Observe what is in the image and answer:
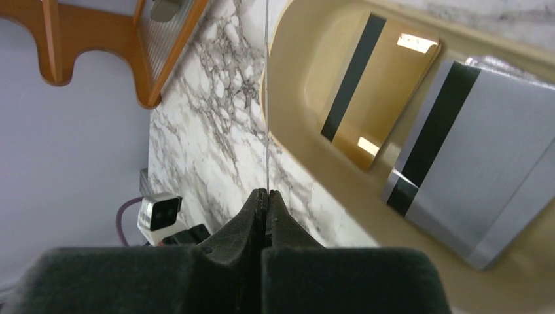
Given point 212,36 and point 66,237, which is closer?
point 212,36

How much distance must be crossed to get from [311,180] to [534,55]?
160 mm

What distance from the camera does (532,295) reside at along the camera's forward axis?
125mm

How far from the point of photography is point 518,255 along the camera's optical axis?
0.421ft

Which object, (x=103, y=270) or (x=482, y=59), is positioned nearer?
(x=103, y=270)

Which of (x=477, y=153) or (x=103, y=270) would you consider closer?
(x=103, y=270)

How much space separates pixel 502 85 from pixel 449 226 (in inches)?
2.80

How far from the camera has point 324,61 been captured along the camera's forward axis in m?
0.203

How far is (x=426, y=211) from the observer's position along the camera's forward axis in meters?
0.153

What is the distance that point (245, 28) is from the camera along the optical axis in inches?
11.47

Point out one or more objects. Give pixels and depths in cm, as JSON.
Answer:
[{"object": "tray", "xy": [294, 78], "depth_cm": 21.3}, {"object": "silver card", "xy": [471, 157], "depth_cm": 13.3}, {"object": "gold card", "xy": [376, 85], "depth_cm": 17.1}]

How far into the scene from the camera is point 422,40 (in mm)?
148

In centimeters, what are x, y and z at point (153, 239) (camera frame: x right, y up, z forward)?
(-15.6, -10.1, 35.1)

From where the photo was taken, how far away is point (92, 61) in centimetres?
55.2

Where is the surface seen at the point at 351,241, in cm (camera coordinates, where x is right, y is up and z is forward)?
(5.4, -6.3, 21.4)

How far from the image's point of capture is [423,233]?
0.155m

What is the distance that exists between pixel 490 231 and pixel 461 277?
2.6 centimetres

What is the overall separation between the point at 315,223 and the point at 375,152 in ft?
0.304
